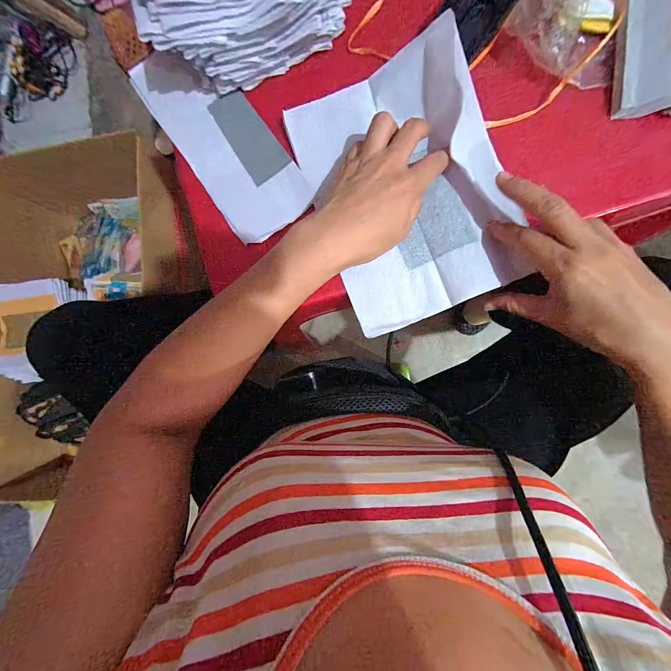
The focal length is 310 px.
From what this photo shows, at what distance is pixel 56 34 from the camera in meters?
0.912

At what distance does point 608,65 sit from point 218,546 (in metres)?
0.489

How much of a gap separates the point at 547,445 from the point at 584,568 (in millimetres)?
227

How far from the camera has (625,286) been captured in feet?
0.715

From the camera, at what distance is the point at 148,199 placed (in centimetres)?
59.2

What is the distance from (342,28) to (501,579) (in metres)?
0.465

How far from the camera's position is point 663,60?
255mm

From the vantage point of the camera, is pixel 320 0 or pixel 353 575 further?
pixel 320 0

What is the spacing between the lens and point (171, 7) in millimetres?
245

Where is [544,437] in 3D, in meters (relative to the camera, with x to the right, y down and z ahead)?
(0.241, 0.118, 0.359)

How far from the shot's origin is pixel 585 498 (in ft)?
2.405

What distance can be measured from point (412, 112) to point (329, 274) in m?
0.191

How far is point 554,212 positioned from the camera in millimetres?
228

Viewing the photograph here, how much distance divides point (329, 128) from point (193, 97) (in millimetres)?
152

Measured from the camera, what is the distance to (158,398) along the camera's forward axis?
224mm

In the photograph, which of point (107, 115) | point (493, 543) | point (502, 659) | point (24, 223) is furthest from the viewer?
point (107, 115)

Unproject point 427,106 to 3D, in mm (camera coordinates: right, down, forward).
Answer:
(86, -214, 292)

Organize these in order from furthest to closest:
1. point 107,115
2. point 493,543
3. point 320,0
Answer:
point 107,115, point 320,0, point 493,543

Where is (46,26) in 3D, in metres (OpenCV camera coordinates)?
(-0.836, -0.895, 0.901)

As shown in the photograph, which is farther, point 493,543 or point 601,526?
point 601,526

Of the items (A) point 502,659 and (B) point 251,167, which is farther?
(B) point 251,167

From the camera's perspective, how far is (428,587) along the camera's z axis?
14.3cm

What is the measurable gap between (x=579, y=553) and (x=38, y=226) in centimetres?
115.8
